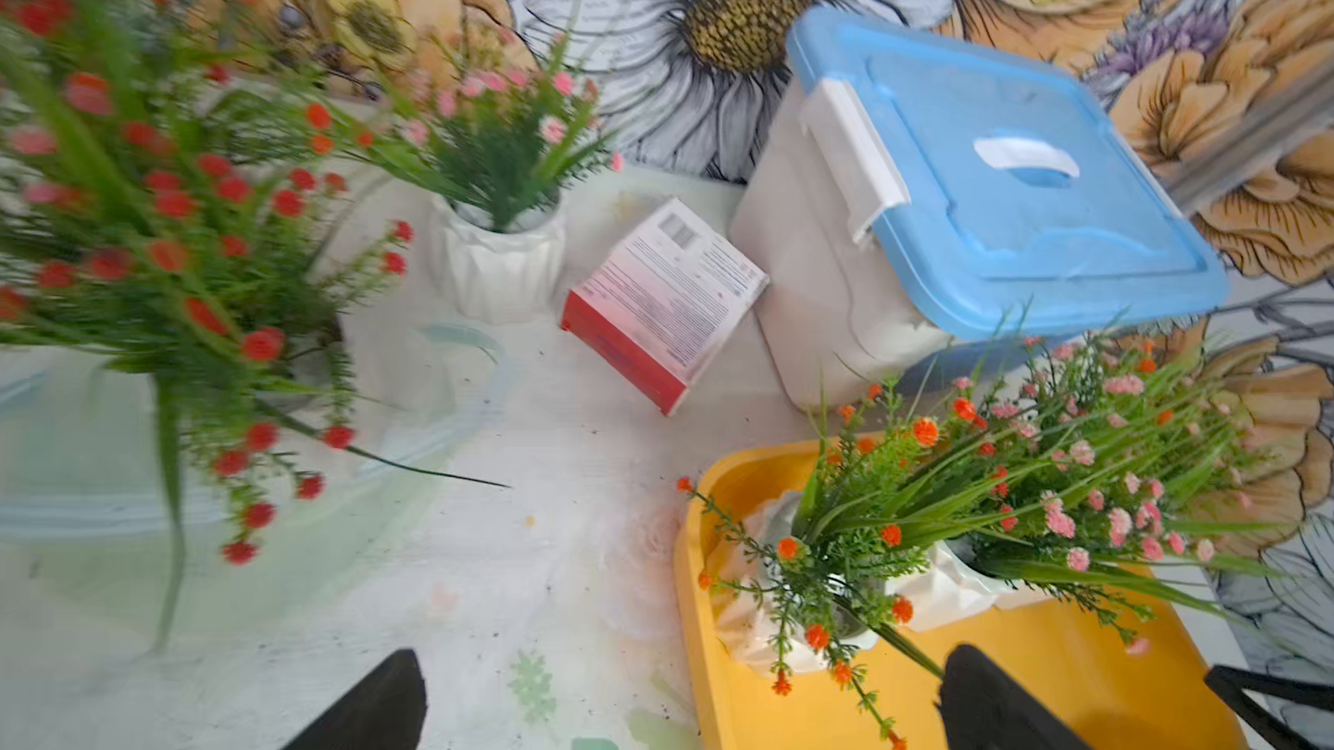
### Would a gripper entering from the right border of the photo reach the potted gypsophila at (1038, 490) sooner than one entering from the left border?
Yes

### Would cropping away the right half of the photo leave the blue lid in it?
No

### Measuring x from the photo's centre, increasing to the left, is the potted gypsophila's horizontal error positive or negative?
Negative

